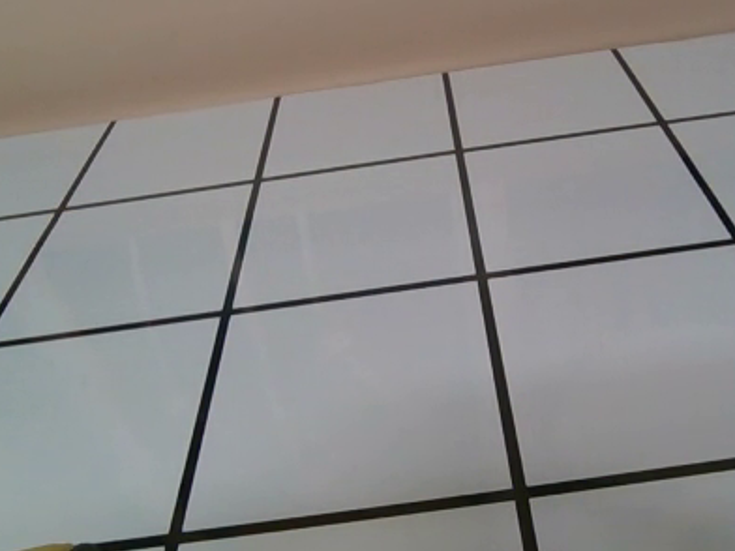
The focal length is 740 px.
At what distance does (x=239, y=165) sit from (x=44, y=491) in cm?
19.9

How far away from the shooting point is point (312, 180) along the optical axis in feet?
1.199

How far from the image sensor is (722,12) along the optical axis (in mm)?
440

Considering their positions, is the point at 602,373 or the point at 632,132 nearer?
the point at 602,373

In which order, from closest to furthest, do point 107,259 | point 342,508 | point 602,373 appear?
point 342,508, point 602,373, point 107,259

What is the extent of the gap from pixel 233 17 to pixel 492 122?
176 millimetres

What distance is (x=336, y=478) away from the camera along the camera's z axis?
221 mm

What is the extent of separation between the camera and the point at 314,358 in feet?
0.869

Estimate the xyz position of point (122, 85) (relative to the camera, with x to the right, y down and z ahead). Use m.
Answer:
(-0.149, -0.116, 0.477)

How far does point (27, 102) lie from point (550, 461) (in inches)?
16.28

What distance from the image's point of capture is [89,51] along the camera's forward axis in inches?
18.45

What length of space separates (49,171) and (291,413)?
250mm

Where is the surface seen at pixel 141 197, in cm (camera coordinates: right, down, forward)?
(-11.1, -3.8, 38.2)

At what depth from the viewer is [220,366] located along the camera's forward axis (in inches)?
10.65

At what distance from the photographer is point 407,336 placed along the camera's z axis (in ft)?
0.869

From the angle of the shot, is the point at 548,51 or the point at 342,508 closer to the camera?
the point at 342,508

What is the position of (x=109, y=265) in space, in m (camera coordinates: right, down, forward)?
(-0.111, -0.004, 0.336)

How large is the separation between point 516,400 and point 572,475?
34 mm

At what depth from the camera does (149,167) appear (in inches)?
15.94

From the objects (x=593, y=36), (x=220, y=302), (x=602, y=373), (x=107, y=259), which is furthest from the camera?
(x=593, y=36)

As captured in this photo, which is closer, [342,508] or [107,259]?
[342,508]

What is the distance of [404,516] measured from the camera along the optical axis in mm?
206

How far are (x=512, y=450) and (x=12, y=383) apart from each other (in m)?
0.186
